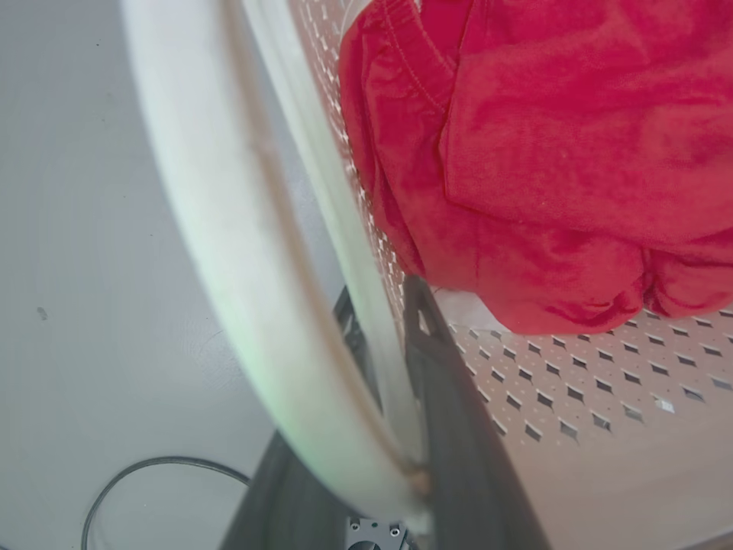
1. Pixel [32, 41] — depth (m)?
Around 0.332 m.
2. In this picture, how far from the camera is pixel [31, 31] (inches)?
Around 13.0 in.
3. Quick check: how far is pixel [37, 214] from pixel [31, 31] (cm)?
Around 16.3 cm.
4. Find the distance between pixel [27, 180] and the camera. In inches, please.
Around 14.0 in.
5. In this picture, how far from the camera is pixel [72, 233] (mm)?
Around 357 mm.
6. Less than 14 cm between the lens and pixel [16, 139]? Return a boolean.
False
